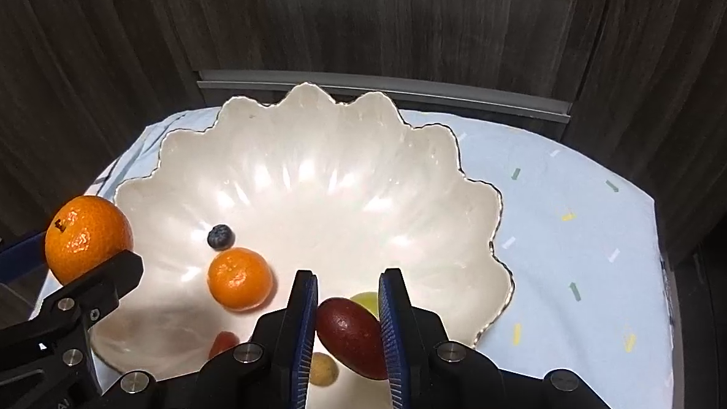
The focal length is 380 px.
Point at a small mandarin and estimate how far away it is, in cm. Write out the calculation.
Location: (241, 278)
Opposite edges: (228, 249), (253, 311)
Apparent size = √((253 - 228)² + (311 - 249)²) = 67 px
Real size ≈ 4.6 cm
Depth = focal length × real size / apparent size = 380 × 4.6 / 67 = 26.1 cm
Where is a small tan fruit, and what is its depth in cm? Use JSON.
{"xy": [323, 370], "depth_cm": 21.2}
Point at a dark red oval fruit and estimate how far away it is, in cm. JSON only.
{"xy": [351, 336], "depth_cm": 10.5}
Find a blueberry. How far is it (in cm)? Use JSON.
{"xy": [220, 235], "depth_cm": 28.6}
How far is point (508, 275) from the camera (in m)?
0.196
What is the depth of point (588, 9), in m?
0.339
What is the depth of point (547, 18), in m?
0.367
